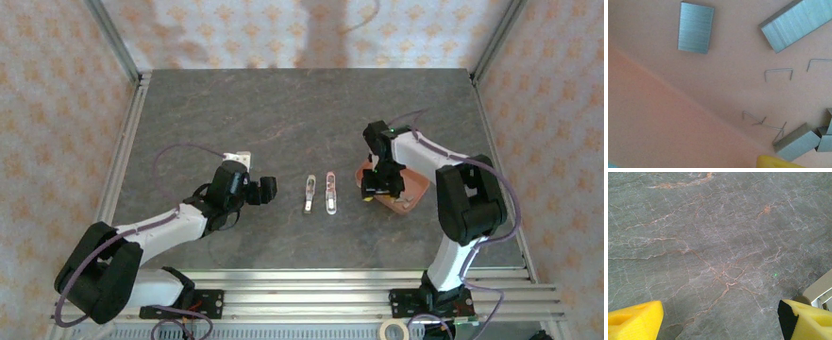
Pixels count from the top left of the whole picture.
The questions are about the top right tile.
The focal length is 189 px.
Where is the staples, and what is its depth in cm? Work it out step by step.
Position in the image: (802, 15)
Endpoints: (793, 0), (812, 31)
Apparent size = sqrt((812 - 793)^2 + (31 - 0)^2) = 36 px
Physical size ≈ 1.4 cm
Depth = focal length * physical size / apparent size = 189 * 1.4 / 36 = 7.3 cm
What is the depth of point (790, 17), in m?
0.070
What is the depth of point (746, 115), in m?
0.101
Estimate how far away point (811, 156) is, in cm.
11.4
